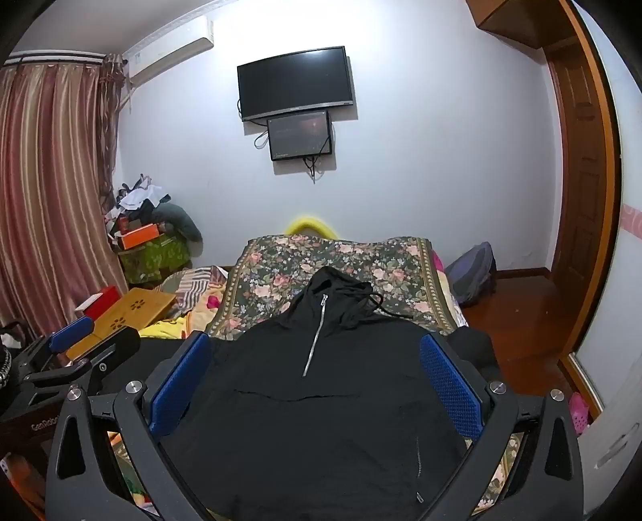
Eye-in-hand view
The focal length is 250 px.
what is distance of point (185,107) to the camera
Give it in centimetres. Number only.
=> 140.0
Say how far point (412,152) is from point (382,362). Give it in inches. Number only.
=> 55.1
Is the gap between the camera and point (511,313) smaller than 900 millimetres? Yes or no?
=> no
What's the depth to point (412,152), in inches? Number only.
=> 53.5
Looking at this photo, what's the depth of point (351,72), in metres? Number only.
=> 1.194
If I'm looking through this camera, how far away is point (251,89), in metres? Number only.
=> 1.265
